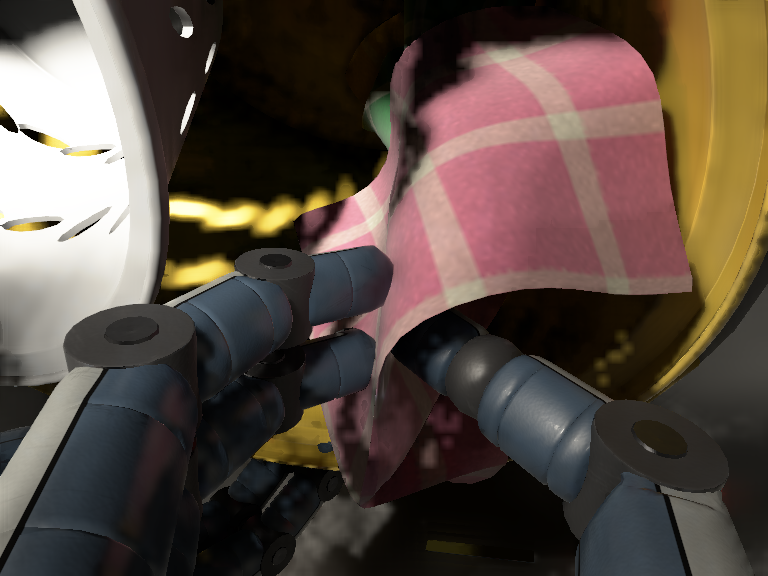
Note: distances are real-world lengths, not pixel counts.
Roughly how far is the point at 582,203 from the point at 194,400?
94mm

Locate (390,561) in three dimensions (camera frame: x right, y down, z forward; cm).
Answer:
(0.4, 15.4, 28.1)

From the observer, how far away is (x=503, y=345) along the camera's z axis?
0.103 metres

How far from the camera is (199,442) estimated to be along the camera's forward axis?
0.290 feet

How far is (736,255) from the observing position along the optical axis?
0.121 meters

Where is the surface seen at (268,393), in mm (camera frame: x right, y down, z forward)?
(-24, 22, 103)

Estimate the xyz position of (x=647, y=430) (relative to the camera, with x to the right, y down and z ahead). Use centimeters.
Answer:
(4.3, 2.3, 8.1)

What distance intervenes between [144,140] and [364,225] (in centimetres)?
9.1

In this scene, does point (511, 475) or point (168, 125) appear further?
point (511, 475)

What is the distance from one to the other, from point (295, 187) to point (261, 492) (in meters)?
0.209

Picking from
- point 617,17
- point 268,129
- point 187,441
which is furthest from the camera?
point 268,129

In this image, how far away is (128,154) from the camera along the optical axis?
107 mm

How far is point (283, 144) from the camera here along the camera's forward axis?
1.259 ft

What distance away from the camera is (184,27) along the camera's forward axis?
0.508ft

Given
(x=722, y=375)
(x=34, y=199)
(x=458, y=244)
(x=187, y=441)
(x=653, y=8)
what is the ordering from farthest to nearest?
(x=722, y=375) > (x=34, y=199) > (x=653, y=8) > (x=458, y=244) > (x=187, y=441)

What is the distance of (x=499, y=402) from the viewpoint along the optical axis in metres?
0.093

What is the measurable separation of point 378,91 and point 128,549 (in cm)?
30.7

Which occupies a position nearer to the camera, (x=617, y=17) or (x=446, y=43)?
(x=446, y=43)

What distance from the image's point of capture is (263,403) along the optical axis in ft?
0.334

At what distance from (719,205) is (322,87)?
12.45 inches

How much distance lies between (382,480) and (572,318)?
0.314ft

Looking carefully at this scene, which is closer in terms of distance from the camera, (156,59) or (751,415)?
(156,59)

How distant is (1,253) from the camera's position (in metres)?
0.199
